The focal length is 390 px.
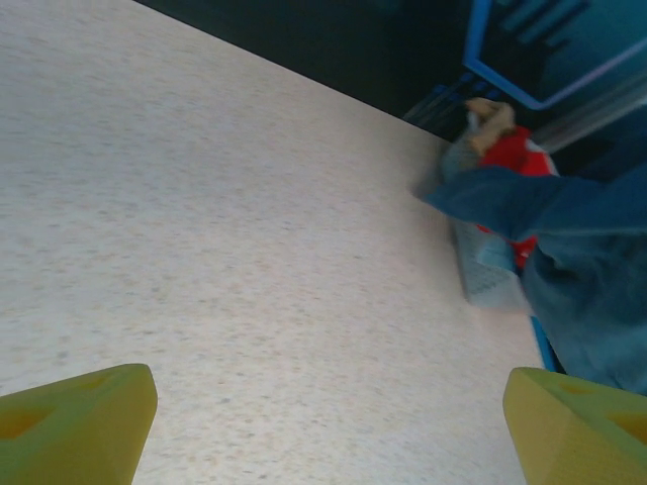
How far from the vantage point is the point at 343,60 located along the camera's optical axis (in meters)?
0.568

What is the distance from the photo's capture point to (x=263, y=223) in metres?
0.446

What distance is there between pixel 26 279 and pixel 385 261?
39.6 centimetres

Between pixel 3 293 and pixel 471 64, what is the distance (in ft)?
2.098

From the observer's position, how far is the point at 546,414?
7.7 cm

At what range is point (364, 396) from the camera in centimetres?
43.9

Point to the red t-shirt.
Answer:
(518, 163)

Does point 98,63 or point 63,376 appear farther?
point 98,63

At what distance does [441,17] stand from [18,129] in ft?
1.646

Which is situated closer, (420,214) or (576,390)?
(576,390)

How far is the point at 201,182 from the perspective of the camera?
42.0cm

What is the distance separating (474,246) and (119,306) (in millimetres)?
482

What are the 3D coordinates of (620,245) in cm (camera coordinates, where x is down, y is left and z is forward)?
(0.3, -29.8, 39.0)

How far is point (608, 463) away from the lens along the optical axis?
0.061 metres

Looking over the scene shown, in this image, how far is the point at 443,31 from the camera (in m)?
0.542

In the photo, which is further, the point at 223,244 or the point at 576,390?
the point at 223,244

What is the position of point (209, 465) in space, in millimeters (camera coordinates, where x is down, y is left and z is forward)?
(186, 94, 324)

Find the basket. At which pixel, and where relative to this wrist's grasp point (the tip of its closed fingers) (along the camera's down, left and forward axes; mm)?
(484, 271), offset (9, -236, 485)

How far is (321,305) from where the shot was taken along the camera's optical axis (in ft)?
1.480
